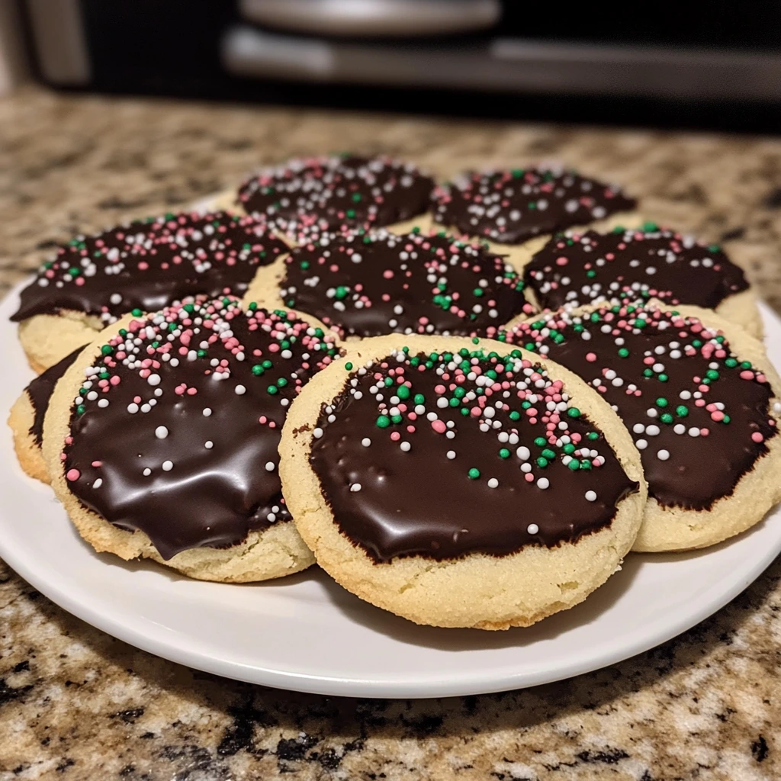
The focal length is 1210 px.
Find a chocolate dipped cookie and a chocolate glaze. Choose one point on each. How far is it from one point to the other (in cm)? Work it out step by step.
Chocolate dipped cookie: at (461, 482), depth ≈ 23.6 cm
Chocolate glaze: at (444, 485), depth ≈ 23.6 cm
Offset in the image plane ≈ 0.3 cm
Depth offset = 23.6 − 23.6 = 0.0 cm
Total distance = √(offset in the image plane² + depth offset²) = √(0.3² + 0.0²) = 0.3 cm
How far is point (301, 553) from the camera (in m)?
0.243
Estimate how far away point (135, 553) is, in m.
0.238
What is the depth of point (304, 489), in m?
0.240
